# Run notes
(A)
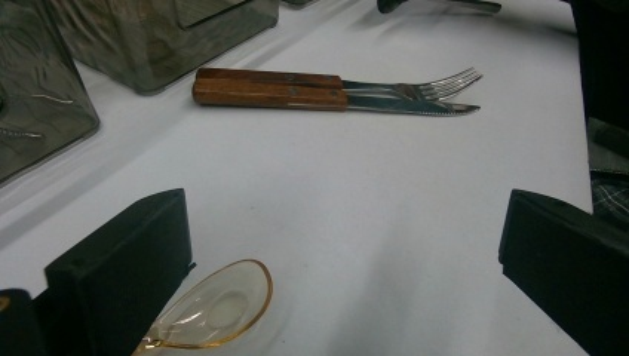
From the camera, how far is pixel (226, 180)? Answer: The camera is 17.0 cm from pixel (226, 180).
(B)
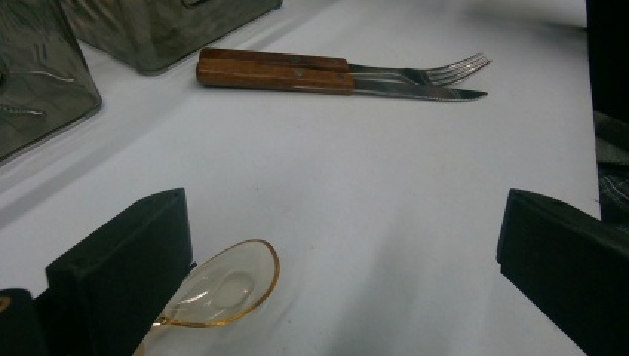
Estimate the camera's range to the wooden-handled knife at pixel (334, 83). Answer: About 20.8 cm from the camera.
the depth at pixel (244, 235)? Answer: Maybe 14.3 cm.
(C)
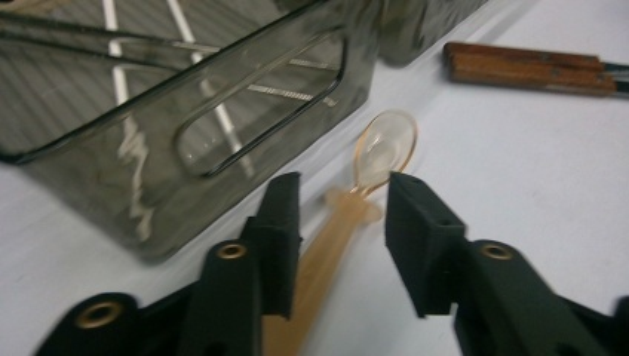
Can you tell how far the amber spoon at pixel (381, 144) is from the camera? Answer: 17.8 cm.
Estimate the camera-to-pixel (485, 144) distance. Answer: 17.9 cm, roughly.
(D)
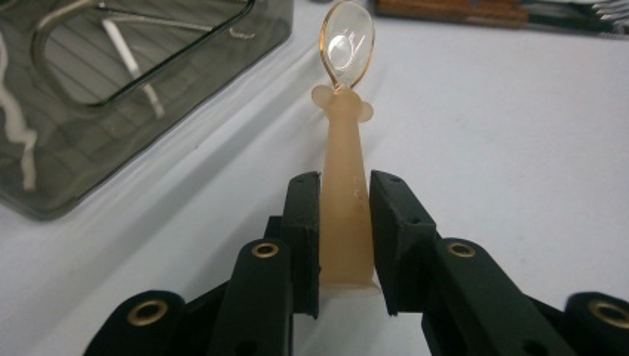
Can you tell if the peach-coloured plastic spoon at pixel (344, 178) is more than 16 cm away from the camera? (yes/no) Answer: No
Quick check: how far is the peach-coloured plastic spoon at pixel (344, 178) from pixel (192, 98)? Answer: ~8.6 cm
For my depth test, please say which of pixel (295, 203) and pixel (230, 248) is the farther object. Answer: Probably pixel (230, 248).
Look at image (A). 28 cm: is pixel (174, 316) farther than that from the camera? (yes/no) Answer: No
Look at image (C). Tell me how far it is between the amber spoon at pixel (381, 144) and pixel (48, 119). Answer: Around 18.9 cm.
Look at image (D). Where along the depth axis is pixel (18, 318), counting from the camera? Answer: Approximately 10.3 cm.
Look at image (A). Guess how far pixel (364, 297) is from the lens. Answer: Estimated at 13.9 cm.
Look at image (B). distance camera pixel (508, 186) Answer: The depth is 18.6 cm.
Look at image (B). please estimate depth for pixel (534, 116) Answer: It's 23.6 cm away.
